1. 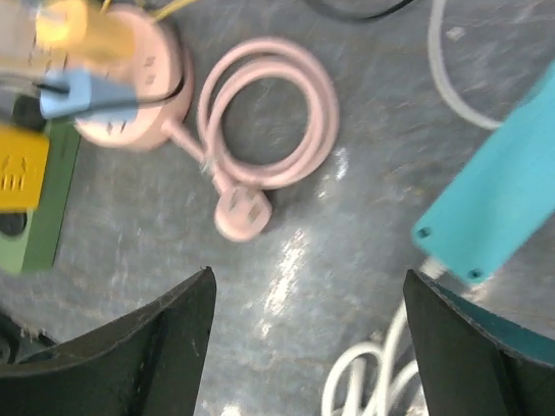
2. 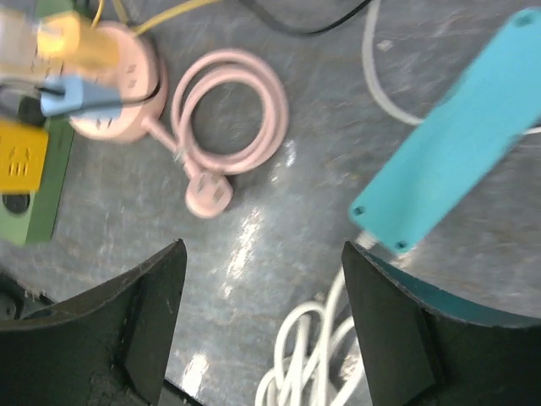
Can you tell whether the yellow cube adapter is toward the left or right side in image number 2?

left

